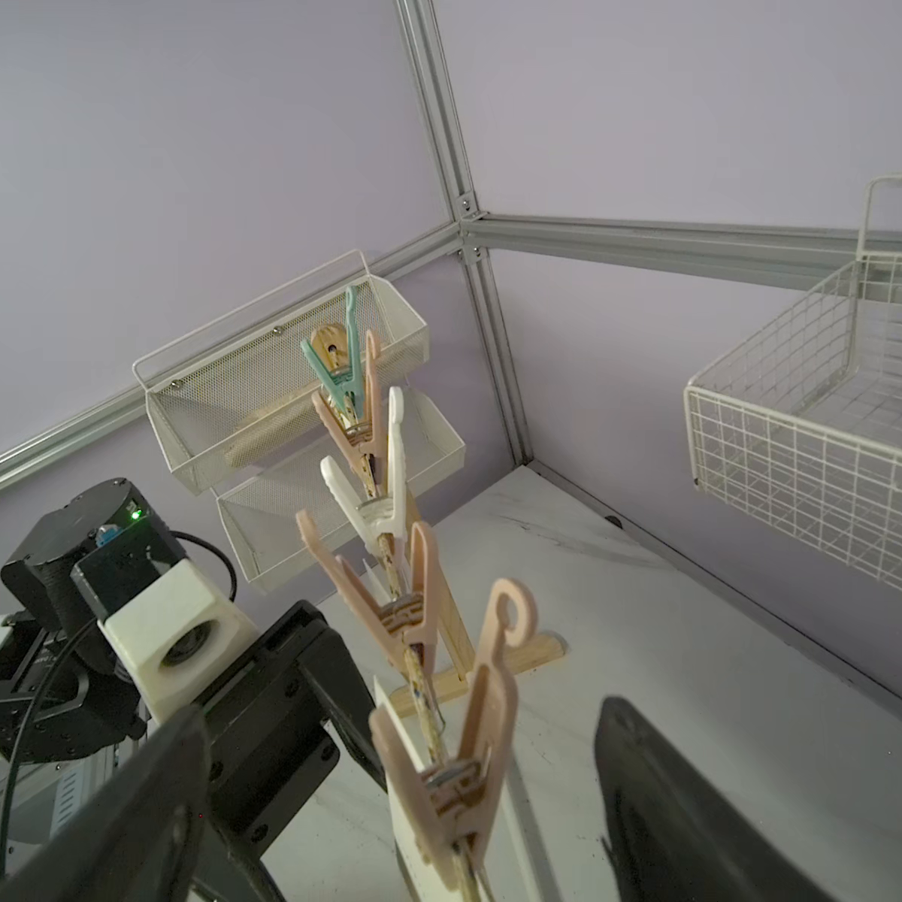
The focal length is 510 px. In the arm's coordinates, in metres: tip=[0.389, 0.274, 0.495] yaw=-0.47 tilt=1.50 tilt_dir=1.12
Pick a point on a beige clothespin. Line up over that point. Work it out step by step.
Beige clothespin: at (446, 797)
Going straight down, the gripper lands at: (461, 860)
Offset right in the picture ≈ -0.002 m
Offset up in the picture ≈ 0.010 m
Picture right, in the arm's axes = (cos(yaw), sin(yaw)) = (cos(-0.47), sin(-0.47)) = (0.892, -0.453)
Picture up, in the arm's axes = (-sin(yaw), cos(yaw)) = (0.453, 0.892)
Move = offset right · picture right + offset up · picture up = -0.002 · (0.892, -0.453) + 0.010 · (0.453, 0.892) = (0.003, 0.010) m
Target = tip + move = (0.389, 0.274) + (0.003, 0.010) = (0.392, 0.284) m
Length of the move = √(0.003² + 0.010²) = 0.010 m
Lined up before moving (within 0.02 m)? 0.010 < 0.02, so yes
